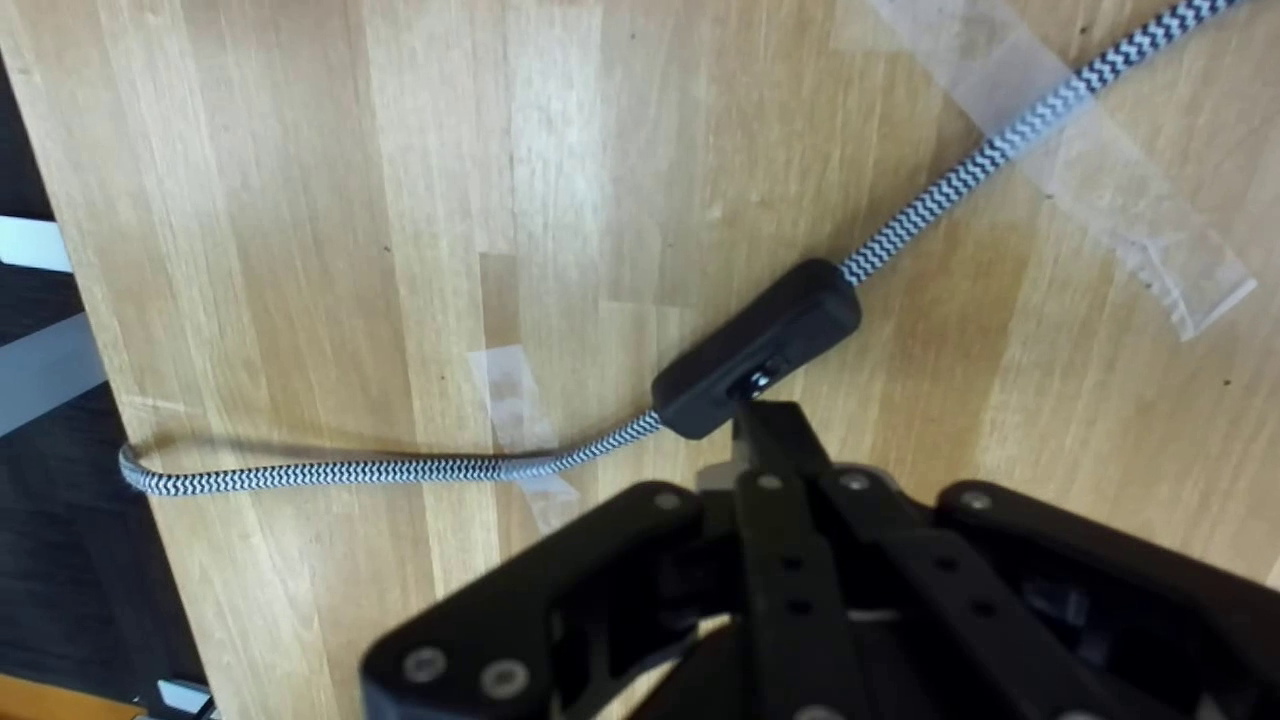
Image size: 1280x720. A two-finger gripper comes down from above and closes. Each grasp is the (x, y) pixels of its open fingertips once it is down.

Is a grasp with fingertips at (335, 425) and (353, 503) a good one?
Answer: Yes

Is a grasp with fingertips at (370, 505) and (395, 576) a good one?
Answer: No

